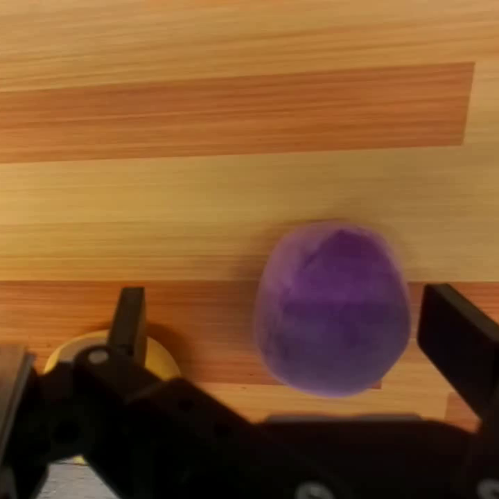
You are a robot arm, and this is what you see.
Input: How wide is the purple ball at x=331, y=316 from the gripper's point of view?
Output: 59 mm.
